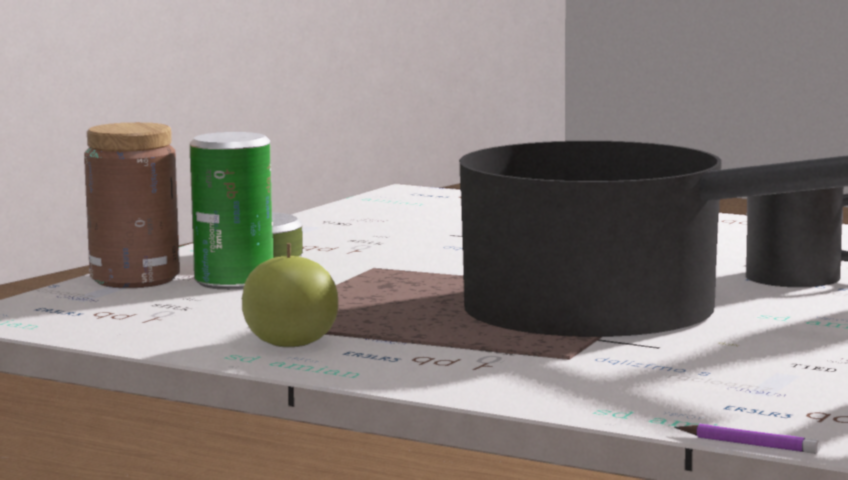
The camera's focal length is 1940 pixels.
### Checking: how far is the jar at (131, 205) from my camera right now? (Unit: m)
1.57 m

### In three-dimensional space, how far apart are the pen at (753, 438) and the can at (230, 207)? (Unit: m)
0.56 m

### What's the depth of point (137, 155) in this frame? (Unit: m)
1.57 m

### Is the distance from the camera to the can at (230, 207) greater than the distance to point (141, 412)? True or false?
false

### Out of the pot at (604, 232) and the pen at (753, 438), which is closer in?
the pen

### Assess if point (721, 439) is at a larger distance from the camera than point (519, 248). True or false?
false

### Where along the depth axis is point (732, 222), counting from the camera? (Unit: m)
1.84 m

